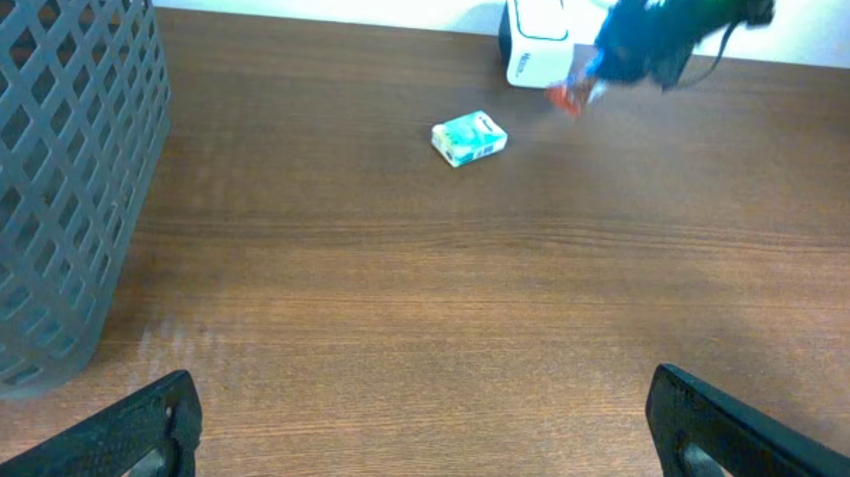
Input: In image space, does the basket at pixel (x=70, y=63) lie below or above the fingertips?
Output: above
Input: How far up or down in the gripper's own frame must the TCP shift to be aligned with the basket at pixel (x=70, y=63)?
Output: up 4.3 cm
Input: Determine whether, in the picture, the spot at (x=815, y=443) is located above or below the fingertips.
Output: below
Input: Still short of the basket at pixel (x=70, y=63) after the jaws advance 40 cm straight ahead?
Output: no
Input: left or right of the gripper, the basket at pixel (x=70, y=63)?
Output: left
